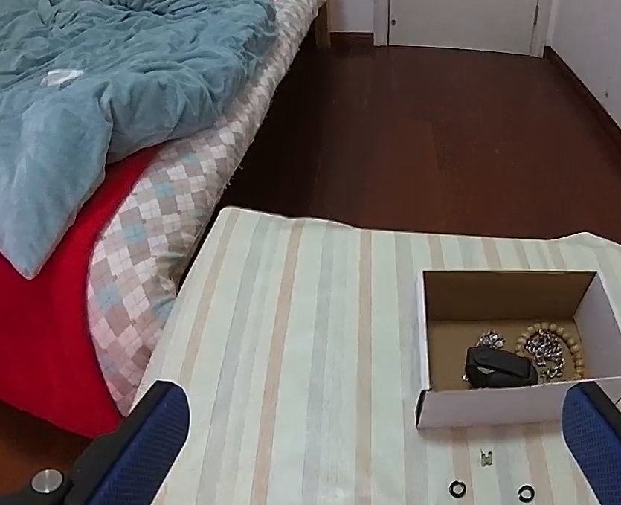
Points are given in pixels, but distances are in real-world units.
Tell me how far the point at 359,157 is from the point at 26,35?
1238 mm

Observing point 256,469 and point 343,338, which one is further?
point 343,338

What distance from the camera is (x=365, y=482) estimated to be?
0.328m

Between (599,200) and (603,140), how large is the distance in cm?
44.2

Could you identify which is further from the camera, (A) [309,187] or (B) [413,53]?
(B) [413,53]

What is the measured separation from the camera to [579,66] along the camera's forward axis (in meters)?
1.728

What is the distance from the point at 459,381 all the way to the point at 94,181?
464 mm

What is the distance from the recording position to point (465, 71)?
1965 mm

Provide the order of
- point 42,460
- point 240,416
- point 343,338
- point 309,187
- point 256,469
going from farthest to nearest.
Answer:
point 309,187, point 42,460, point 343,338, point 240,416, point 256,469

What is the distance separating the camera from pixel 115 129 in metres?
0.544

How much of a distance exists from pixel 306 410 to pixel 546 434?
21.0 cm

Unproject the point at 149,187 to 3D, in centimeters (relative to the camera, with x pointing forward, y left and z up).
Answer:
(59.2, 22.1, 8.7)

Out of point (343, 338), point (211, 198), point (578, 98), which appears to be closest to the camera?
point (343, 338)

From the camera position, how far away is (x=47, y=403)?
22.70 inches

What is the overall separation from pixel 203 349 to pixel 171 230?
0.668ft

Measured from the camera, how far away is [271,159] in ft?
4.849

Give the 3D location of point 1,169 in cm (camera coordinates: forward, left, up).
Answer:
(47.3, 39.5, 10.2)

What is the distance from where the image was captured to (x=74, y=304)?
0.474 metres

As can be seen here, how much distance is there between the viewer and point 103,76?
1.788ft

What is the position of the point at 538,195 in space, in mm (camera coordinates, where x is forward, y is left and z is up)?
(1262, -693, 175)

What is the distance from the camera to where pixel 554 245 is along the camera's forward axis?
19.42 inches

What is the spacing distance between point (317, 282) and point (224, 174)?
1.011 ft
